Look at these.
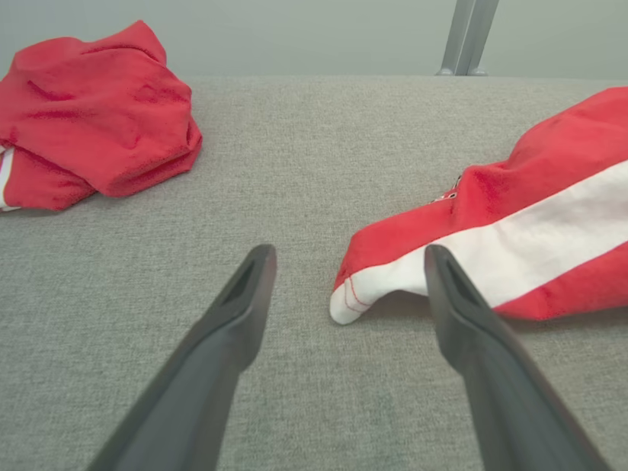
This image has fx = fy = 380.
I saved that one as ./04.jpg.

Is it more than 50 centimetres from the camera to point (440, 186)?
No.
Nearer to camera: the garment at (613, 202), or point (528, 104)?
The garment at (613, 202).
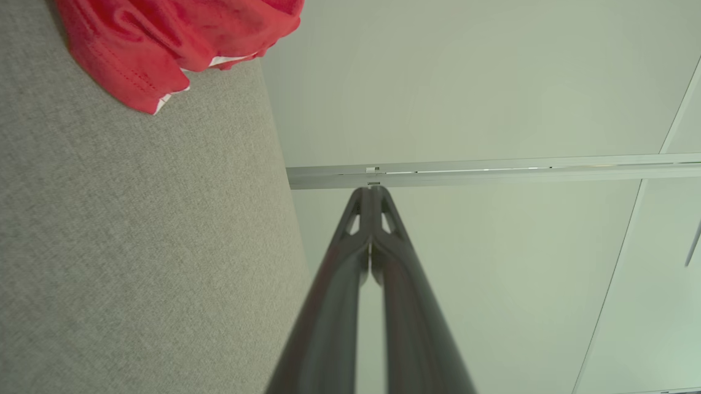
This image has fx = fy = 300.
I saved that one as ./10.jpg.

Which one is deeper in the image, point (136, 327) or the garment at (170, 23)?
Point (136, 327).
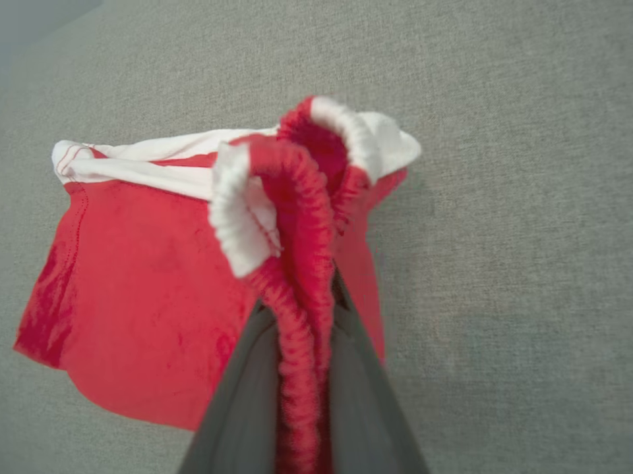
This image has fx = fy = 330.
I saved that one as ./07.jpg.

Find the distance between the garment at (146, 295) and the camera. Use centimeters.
18.6 centimetres.
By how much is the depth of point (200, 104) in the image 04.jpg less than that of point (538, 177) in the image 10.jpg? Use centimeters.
42.5 centimetres.
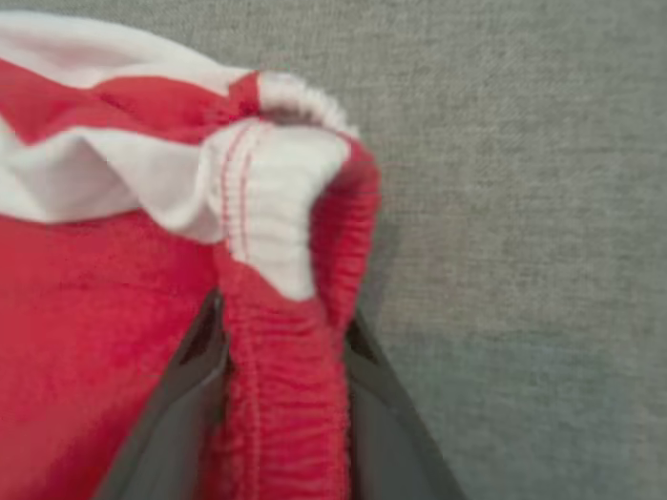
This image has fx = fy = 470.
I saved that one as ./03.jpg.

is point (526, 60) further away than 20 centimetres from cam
No.
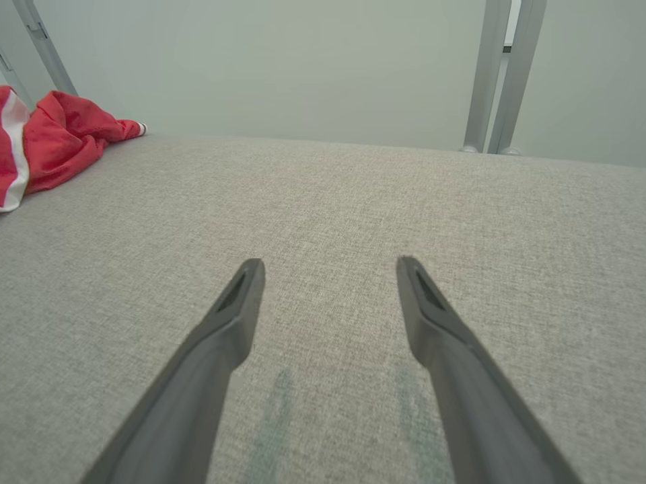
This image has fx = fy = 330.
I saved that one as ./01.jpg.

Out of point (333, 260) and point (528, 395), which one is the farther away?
Point (333, 260).
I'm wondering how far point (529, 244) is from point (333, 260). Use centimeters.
10.9 centimetres.
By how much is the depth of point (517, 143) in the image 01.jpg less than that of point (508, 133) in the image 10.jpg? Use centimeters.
12.8 centimetres.
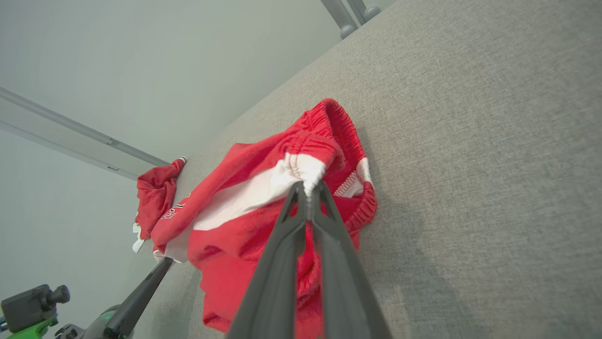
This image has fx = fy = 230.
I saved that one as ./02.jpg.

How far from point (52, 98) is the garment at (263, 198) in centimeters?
111.8 centimetres.
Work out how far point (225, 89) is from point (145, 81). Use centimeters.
25.7 centimetres.
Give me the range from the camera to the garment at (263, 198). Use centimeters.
12.3 centimetres.
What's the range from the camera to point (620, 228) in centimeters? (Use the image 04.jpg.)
15.1 centimetres.
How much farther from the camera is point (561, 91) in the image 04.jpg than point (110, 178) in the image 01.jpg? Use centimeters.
5.0 centimetres.
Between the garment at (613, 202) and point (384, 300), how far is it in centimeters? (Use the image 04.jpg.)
11.0 centimetres.
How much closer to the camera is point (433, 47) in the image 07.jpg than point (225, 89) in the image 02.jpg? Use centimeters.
58.0 centimetres.
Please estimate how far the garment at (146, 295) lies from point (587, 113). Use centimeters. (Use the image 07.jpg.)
24.4 centimetres.
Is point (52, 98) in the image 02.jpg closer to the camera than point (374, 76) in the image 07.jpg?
No.
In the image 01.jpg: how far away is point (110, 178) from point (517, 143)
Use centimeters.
60.6 centimetres.
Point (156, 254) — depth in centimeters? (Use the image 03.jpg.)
9.6 centimetres.
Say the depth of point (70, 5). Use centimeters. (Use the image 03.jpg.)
12.4 centimetres.
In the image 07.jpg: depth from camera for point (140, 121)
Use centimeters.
23.5 centimetres.
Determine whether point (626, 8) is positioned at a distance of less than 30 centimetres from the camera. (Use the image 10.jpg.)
No.
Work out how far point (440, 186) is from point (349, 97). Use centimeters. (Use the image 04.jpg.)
13.8 centimetres.
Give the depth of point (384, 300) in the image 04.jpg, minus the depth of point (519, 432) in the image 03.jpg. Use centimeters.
9.2 centimetres.
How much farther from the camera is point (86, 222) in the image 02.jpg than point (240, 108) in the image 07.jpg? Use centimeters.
58.7 centimetres.
